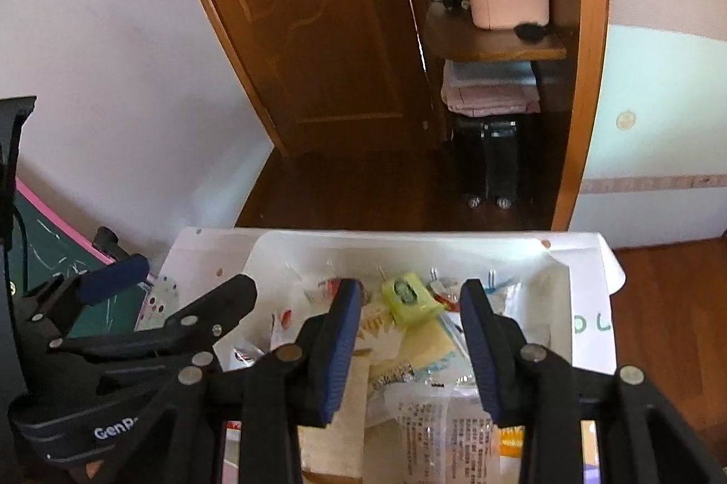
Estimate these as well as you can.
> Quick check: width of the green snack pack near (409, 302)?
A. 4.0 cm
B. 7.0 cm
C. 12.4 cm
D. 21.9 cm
A
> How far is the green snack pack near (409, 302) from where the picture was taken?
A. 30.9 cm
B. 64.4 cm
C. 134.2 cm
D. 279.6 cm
A
